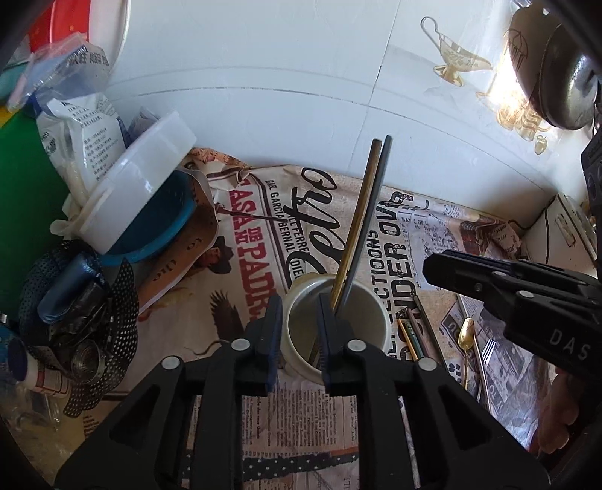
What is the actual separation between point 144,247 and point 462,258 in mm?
284

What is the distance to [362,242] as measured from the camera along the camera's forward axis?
0.173 metres

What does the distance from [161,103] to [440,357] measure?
51.6cm

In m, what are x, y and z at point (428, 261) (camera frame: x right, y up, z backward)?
(0.075, -0.011, -0.122)

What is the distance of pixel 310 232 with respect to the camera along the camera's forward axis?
0.331 m

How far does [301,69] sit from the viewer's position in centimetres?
22.2

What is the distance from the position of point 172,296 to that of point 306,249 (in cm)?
18.5

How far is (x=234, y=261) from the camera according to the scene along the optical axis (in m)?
0.285

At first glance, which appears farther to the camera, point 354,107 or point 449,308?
point 449,308

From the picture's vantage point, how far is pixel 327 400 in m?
0.200

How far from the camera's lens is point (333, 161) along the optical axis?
0.331 m

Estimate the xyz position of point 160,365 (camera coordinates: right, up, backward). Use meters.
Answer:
(-0.049, -0.043, -0.061)

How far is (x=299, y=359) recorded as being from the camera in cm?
14.3

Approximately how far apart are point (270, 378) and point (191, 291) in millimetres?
218

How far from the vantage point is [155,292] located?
213 millimetres

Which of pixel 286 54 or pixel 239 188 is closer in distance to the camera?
pixel 286 54

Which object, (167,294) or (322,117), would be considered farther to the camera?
(322,117)
